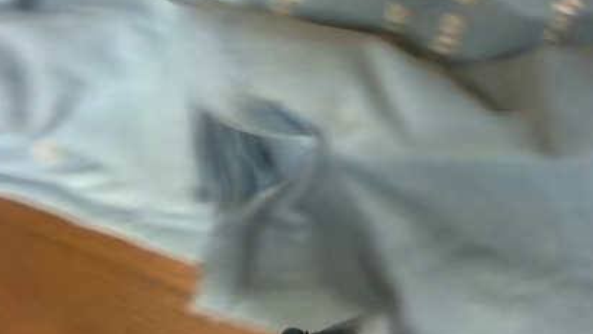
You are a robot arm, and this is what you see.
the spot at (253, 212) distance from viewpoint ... 20.8 centimeters
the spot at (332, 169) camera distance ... 19.7 centimeters
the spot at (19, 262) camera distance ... 31.6 centimeters
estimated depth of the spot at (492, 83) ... 17.0 centimeters
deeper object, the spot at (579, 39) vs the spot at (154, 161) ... the spot at (154, 161)
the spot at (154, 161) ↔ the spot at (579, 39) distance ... 18.2 centimeters
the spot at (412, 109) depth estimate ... 17.4 centimeters
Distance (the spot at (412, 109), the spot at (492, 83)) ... 3.0 centimeters
